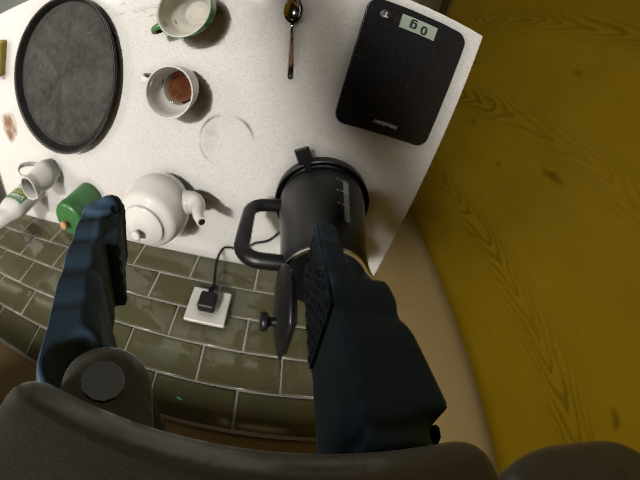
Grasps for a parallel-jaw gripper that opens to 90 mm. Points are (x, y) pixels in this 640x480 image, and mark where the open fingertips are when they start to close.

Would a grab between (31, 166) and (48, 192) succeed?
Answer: Yes

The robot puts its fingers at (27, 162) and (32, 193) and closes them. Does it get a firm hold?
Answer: Yes

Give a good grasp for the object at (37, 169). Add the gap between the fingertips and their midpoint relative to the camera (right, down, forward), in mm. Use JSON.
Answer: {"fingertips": [[29, 166], [45, 195]], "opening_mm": 85, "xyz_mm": [-658, -136, 389]}

